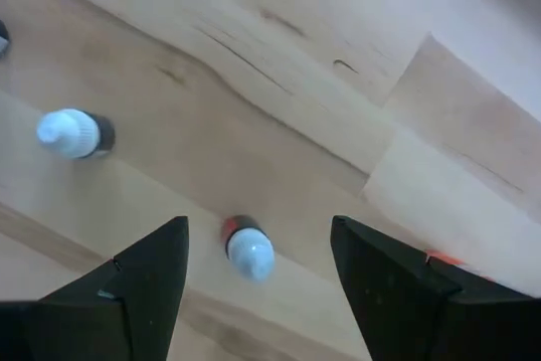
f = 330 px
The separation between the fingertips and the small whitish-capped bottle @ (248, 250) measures 1.7cm.
